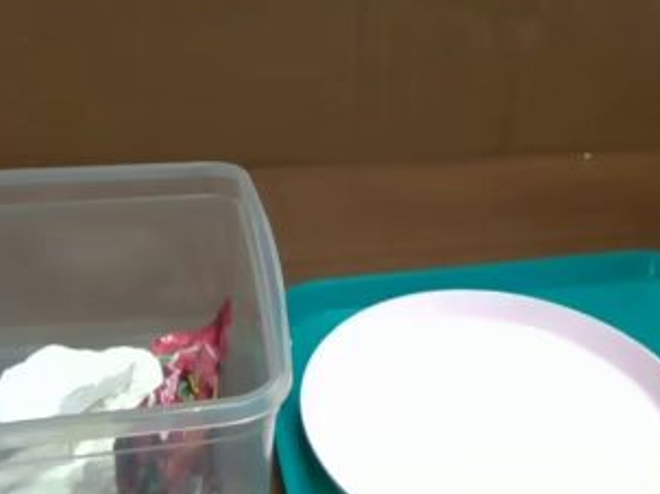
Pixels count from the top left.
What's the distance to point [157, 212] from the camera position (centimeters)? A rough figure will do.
about 35 centimeters
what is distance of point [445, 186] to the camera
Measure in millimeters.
about 601 millimeters
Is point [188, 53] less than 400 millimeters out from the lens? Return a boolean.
false
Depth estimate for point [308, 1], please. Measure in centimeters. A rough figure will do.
about 56 centimeters
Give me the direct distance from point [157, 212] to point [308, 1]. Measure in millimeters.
about 285 millimeters
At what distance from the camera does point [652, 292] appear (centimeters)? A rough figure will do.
about 45 centimeters
